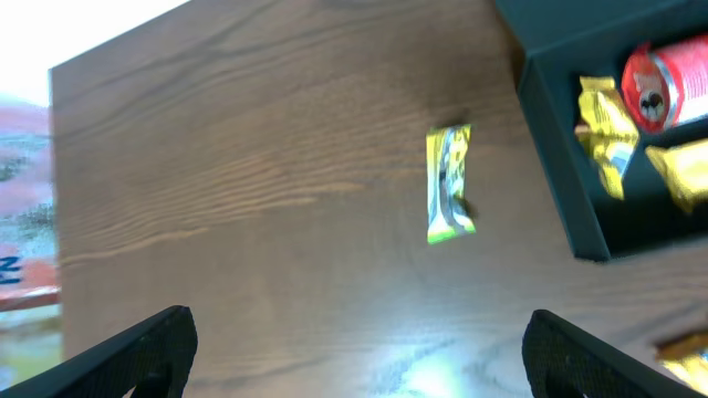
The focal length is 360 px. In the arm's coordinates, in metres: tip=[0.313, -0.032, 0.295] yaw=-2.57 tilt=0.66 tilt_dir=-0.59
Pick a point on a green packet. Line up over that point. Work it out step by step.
Green packet: pixel (450, 224)
Where the gripper would land: (438, 269)
Error right in the image ≈ 0.015 m
Error up in the image ≈ 0.045 m
Image right, in the arm's axes = (cos(yaw), sin(yaw)) = (cos(-2.57), sin(-2.57)) = (-0.841, -0.541)
Image up, in the arm's axes = (-sin(yaw), cos(yaw)) = (0.541, -0.841)
Move = error right * image right + error up * image up = 0.015 * (-0.841, -0.541) + 0.045 * (0.541, -0.841) = (0.012, -0.046) m
New position = tip + move = (0.313, -0.032) + (0.012, -0.046) = (0.325, -0.078) m
Length of the move = sqrt(0.012^2 + (-0.046)^2) = 0.048 m
Lined up already (within 0.02 m)? 0.048 >= 0.02, so no
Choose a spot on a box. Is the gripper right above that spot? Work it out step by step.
Box: pixel (579, 37)
Where the gripper would land: (438, 269)
Error right in the image ≈ 0.124 m
Error up in the image ≈ 0.195 m
Image right, in the arm's axes = (cos(yaw), sin(yaw)) = (cos(-2.57), sin(-2.57)) = (-0.841, -0.541)
Image up, in the arm's axes = (-sin(yaw), cos(yaw)) = (0.541, -0.841)
Move = error right * image right + error up * image up = 0.124 * (-0.841, -0.541) + 0.195 * (0.541, -0.841) = (0.001, -0.231) m
New position = tip + move = (0.313, -0.032) + (0.001, -0.231) = (0.314, -0.263) m
Length of the move = sqrt(0.001^2 + (-0.231)^2) = 0.231 m
Lined up (within 0.02 m)? 0.231 >= 0.02, so no
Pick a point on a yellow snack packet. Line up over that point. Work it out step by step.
Yellow snack packet: pixel (679, 161)
Where the gripper would land: (438, 269)
Error right in the image ≈ 0.207 m
Error up in the image ≈ 0.096 m
Image right, in the arm's axes = (cos(yaw), sin(yaw)) = (cos(-2.57), sin(-2.57)) = (-0.841, -0.541)
Image up, in the arm's axes = (-sin(yaw), cos(yaw)) = (0.541, -0.841)
Move = error right * image right + error up * image up = 0.207 * (-0.841, -0.541) + 0.096 * (0.541, -0.841) = (-0.122, -0.193) m
New position = tip + move = (0.313, -0.032) + (-0.122, -0.193) = (0.191, -0.225) m
Length of the move = sqrt((-0.122)^2 + (-0.193)^2) = 0.228 m
Lined up already (within 0.02 m)? 0.228 >= 0.02, so no
